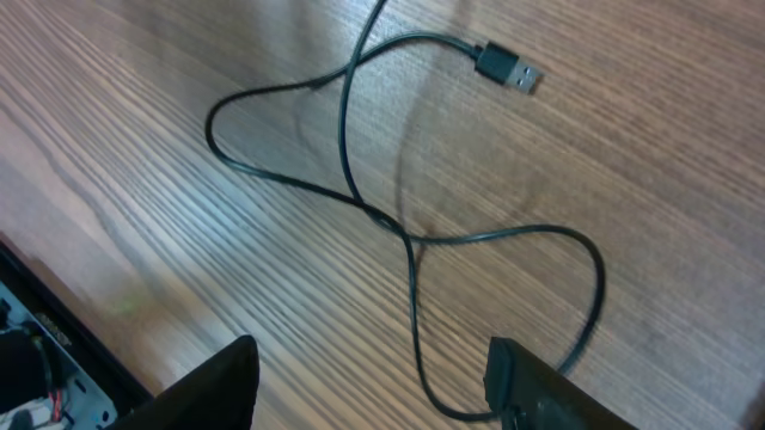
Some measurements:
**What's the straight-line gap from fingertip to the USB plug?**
Approximately 159 millimeters.

